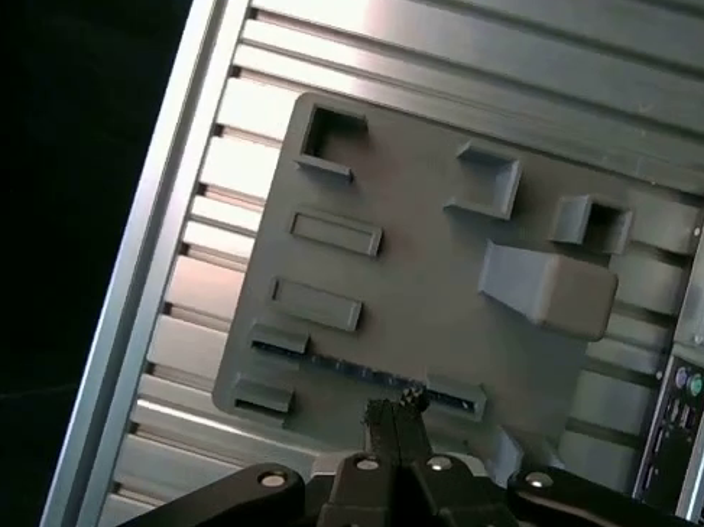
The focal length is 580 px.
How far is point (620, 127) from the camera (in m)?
0.366
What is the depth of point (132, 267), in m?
0.367
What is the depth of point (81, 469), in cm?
36.2
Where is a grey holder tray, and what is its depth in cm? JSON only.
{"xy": [362, 303], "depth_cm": 35.6}
